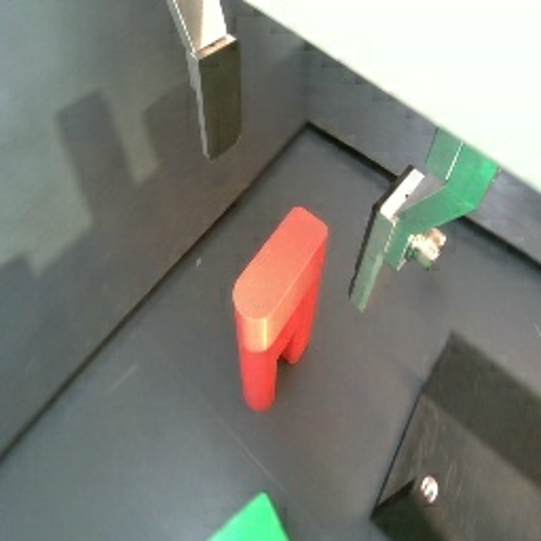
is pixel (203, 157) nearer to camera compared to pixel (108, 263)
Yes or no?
no

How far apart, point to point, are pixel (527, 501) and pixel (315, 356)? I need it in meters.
0.15 metres

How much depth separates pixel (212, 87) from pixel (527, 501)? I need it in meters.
0.06 metres

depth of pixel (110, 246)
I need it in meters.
0.26 metres

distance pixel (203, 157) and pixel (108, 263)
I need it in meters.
0.11 metres

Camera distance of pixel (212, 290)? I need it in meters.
0.29 metres

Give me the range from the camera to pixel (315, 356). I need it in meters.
0.26 metres

